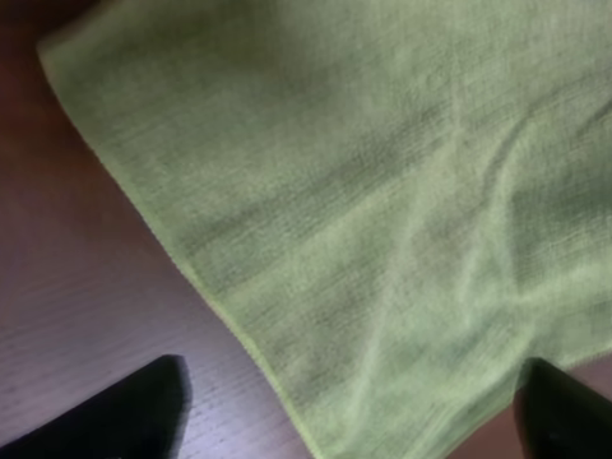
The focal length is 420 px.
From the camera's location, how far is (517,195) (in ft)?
0.83

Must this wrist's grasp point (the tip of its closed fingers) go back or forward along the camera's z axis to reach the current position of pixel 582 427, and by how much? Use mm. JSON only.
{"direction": "back", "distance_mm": 29}

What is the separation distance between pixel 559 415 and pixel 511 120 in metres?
0.21

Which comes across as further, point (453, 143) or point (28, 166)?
point (453, 143)

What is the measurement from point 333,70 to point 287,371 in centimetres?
14.7

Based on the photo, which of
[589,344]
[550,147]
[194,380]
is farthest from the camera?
[589,344]

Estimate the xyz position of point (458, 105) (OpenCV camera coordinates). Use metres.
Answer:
(0.086, -0.070, 0.226)

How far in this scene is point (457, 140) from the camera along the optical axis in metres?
0.23

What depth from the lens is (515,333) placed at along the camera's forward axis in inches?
10.75

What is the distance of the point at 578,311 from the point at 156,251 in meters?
0.30

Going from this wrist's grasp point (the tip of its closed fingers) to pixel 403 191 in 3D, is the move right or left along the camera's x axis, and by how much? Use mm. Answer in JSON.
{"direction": "right", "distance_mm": 44}

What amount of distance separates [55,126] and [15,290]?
6.1cm

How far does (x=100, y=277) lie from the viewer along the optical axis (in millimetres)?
171

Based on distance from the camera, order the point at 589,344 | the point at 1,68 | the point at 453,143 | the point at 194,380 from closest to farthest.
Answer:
the point at 1,68 < the point at 194,380 < the point at 453,143 < the point at 589,344

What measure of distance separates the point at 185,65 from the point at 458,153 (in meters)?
0.15

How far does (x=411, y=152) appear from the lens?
21.8cm

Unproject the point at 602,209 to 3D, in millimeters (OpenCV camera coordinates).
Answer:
(212, -14, 274)

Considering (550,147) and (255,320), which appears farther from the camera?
(550,147)

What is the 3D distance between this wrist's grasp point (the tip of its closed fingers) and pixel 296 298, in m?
0.11

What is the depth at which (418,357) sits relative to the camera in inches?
9.26

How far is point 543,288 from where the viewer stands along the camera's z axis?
0.27m

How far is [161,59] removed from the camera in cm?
16.7

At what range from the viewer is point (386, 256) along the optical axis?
21.8cm

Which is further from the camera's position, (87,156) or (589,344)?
(589,344)

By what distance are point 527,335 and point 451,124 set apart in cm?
16.3

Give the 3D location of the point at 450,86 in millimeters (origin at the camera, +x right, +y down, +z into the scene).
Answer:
(80, -80, 222)

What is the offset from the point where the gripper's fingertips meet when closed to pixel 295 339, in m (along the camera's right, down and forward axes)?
(-0.014, 0.020, 0.110)
